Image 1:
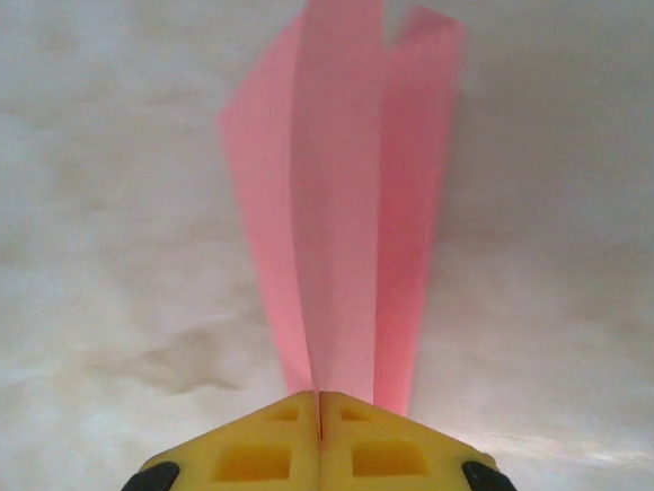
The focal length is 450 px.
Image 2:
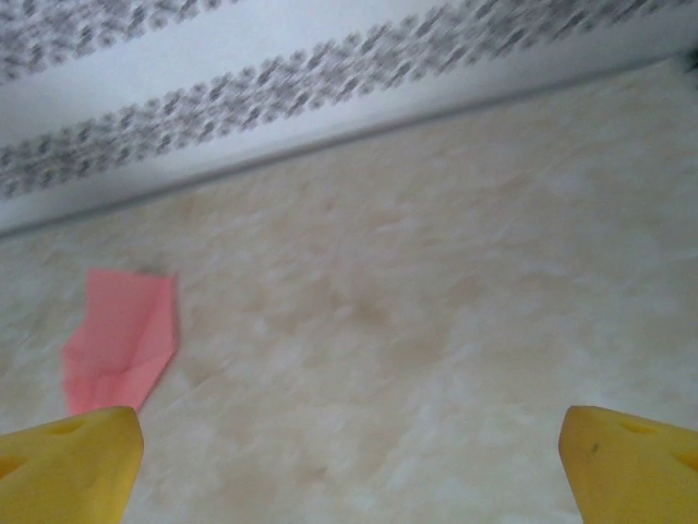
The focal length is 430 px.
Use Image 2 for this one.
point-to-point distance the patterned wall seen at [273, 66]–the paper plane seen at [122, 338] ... 12.7 inches
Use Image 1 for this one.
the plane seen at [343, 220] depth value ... 5.8 inches
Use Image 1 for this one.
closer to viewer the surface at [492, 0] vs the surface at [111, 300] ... the surface at [492, 0]
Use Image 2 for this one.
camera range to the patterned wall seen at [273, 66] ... 18.0 inches
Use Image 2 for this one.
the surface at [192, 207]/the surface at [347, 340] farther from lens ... the surface at [192, 207]
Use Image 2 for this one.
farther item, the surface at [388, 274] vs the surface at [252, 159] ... the surface at [252, 159]
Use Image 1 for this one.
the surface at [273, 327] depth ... 6.4 inches
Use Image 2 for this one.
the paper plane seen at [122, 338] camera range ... 16.8 inches
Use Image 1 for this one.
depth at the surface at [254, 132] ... 6.1 inches
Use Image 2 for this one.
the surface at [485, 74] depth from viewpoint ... 18.6 inches
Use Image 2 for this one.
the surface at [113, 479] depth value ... 3.3 inches
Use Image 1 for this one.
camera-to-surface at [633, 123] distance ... 4.6 inches
